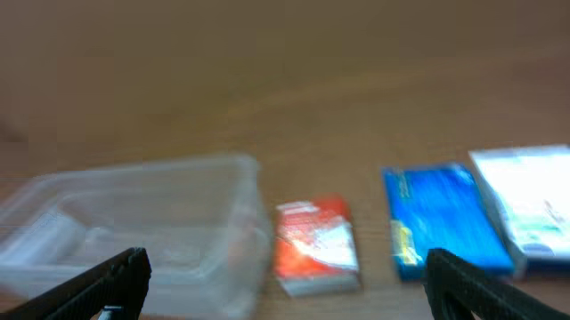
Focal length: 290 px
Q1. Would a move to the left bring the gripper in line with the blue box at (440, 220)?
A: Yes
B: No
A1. B

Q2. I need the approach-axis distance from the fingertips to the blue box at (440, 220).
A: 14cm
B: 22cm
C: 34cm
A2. A

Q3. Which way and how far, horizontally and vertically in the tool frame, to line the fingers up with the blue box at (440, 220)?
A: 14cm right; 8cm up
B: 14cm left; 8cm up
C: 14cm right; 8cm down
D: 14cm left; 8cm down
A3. C

